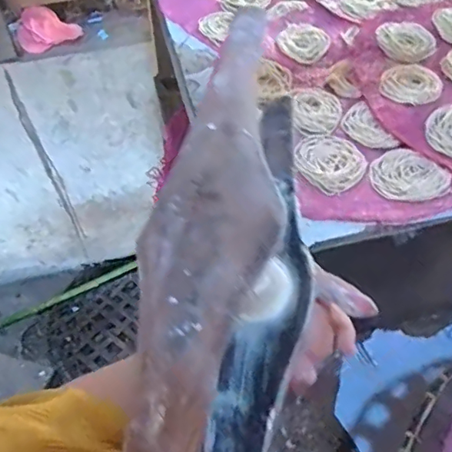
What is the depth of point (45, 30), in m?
1.035
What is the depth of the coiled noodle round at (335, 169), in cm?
55.3
